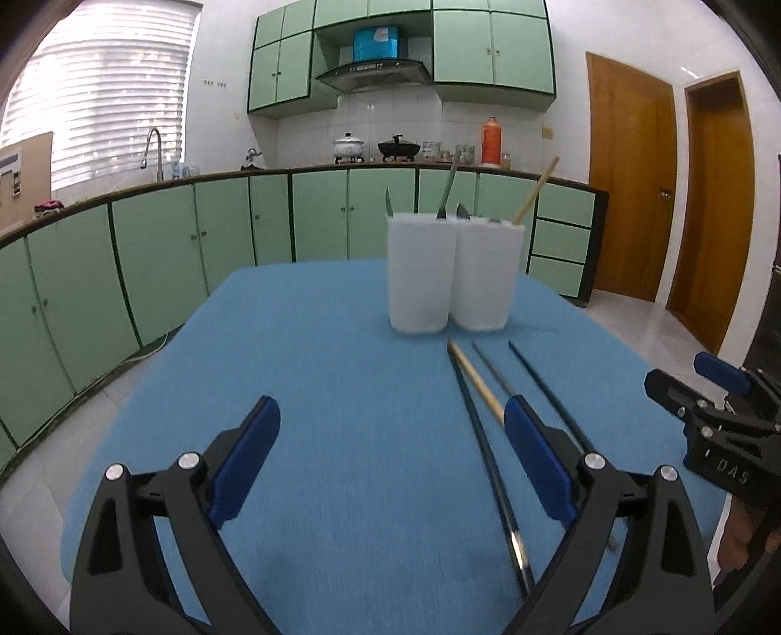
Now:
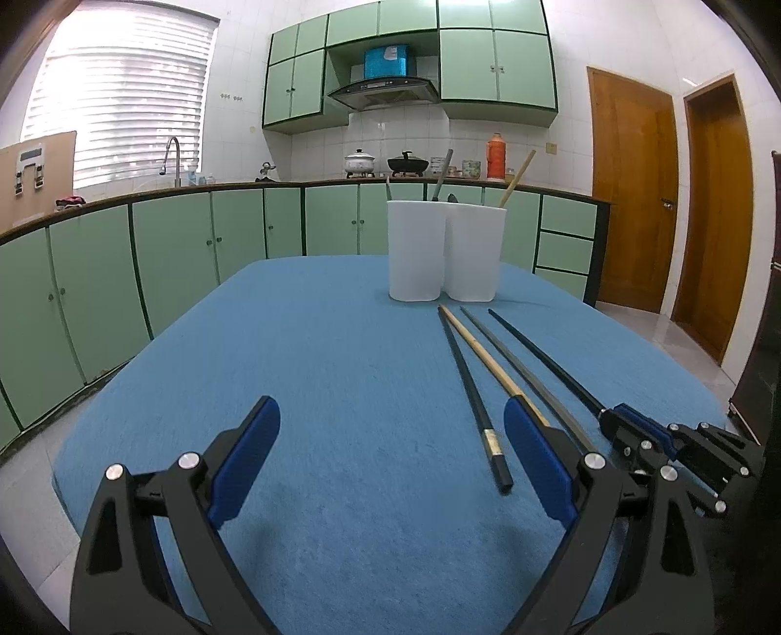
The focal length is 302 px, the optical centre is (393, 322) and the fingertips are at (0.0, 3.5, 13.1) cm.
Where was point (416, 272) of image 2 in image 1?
[421, 299]
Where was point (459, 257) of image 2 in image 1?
[468, 280]
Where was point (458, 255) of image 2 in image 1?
[468, 278]
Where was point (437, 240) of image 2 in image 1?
[445, 264]
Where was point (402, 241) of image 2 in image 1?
[406, 264]
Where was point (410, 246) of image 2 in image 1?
[419, 269]
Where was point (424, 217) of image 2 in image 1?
[431, 238]
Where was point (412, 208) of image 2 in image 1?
[418, 227]
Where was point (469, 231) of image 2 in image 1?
[481, 252]
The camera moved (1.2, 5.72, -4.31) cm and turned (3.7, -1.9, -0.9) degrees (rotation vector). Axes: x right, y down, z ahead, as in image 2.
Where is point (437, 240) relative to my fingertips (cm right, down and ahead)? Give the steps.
Match in image 1: (445, 264)
Lens distortion: small
Corrected for the turn = (445, 264) rotated by (-3.7, 1.9, 0.9) degrees = (456, 285)
Disparity in y = 285 − 240 = 45 px
Pixels from centre = 285 − 322 = -37 px
Depth = (focal length × move down − pixels from centre × move ahead) ÷ disparity = (302 × 5.72 − (-37) × (-4.31)) ÷ 45 = (1727.44 − 159.47) ÷ 45 = 1567.97 ÷ 45 = 34.8 cm
Right of the camera ≈ 5.3 cm
Down from the camera ≈ -9.8 cm
From the fingertips = (right, down, depth) − fingertips = (5.3, -9.8, 34.8) − (0.0, 3.5, 13.1) = (5.3, -13.3, 21.7) cm
Would closing now pinch that exact spot? no
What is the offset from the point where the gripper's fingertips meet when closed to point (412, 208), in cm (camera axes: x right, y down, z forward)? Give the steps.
Match in image 1: (418, 227)
Lens distortion: too large to triangulate
Estimated depth ≈ 32.3 cm
Right of the camera ≈ 2.2 cm
Down from the camera ≈ -12.8 cm
From the fingertips = (right, down, depth) − fingertips = (2.2, -12.8, 32.3) − (0.0, 3.5, 13.1) = (2.2, -16.3, 19.2) cm
Would closing now pinch that exact spot? no
